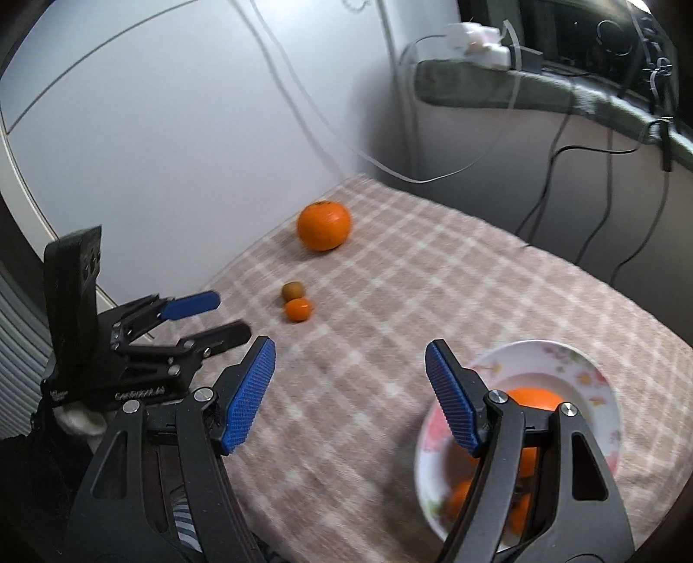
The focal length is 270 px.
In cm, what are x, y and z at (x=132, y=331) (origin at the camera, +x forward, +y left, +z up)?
(16.2, 17.7, -4.7)

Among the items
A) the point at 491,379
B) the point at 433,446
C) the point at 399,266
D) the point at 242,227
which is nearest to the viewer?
the point at 433,446

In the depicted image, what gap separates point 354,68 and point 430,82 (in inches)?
5.33

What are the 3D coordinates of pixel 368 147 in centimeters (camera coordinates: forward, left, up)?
(47.1, -3.8, 24.3)

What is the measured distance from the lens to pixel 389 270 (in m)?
0.306

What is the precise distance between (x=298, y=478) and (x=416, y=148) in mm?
587

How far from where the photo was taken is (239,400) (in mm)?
75

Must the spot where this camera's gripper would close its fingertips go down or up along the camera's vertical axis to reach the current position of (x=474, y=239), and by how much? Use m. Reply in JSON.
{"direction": "up", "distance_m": 0.080}

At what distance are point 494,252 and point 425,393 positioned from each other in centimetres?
18.8

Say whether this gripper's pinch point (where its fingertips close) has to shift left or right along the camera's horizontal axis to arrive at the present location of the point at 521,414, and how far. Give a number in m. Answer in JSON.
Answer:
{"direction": "right", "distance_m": 0.051}

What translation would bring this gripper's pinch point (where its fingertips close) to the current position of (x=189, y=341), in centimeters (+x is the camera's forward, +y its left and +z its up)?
(1.7, 10.4, -0.7)

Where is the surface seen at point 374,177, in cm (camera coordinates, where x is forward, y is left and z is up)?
(52.1, -5.4, 19.7)

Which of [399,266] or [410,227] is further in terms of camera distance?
[410,227]

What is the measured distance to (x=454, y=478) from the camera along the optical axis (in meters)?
0.135

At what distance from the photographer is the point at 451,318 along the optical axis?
24.6cm

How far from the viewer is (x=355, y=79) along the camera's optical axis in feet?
1.227

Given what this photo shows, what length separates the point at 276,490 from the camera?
163 mm

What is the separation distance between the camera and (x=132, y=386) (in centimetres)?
10.3

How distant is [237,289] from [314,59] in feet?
1.209

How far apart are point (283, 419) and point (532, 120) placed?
49.3cm

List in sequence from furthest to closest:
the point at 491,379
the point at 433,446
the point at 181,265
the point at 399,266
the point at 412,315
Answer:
the point at 181,265, the point at 399,266, the point at 412,315, the point at 491,379, the point at 433,446

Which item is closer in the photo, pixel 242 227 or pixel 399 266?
pixel 399 266

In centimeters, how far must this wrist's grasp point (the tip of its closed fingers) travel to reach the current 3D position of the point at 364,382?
11.2

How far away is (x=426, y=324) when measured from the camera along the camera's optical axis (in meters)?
0.249

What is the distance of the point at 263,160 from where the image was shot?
1.168ft

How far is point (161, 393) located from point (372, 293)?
22.6cm

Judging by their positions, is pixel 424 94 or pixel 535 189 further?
pixel 424 94
